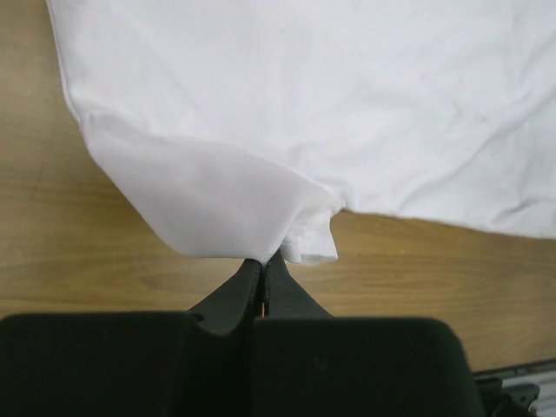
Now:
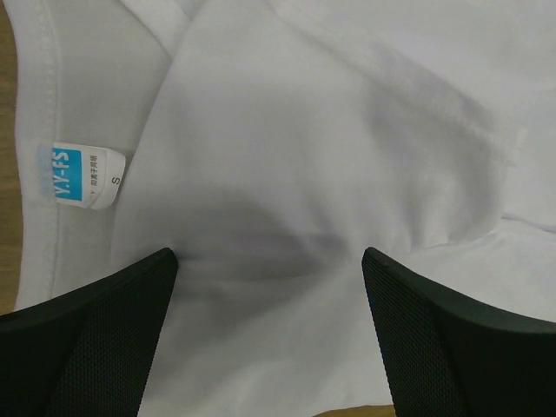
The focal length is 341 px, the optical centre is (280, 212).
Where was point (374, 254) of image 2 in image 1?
on the gripper
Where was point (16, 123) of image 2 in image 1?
out of view
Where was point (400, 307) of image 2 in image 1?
on the gripper
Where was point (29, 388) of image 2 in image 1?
on the gripper
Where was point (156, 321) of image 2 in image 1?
on the gripper
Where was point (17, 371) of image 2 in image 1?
on the gripper
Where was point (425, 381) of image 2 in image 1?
on the gripper
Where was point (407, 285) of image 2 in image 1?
on the gripper
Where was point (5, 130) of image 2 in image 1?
out of view
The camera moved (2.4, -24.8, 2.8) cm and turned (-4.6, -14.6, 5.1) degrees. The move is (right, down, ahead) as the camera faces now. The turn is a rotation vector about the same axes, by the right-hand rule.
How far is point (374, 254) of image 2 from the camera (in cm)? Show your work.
In image 1: it moves with the camera, so can't triangulate
Estimated depth ≈ 13.7 cm
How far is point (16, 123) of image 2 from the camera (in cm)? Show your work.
In image 1: out of view, so can't triangulate
Estimated depth ≈ 12.8 cm
